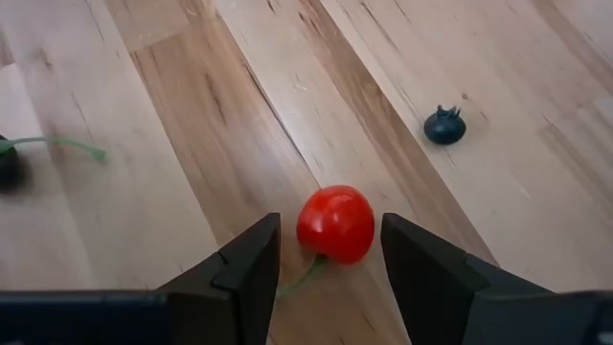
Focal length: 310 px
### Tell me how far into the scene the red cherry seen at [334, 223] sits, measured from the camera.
9.9 centimeters

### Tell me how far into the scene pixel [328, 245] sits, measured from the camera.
10.0 centimeters

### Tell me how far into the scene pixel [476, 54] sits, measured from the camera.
13.9 centimeters

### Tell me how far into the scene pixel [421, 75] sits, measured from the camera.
13.5 centimeters

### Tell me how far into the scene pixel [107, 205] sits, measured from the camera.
11.7 centimeters

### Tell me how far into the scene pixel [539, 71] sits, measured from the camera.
13.7 centimeters

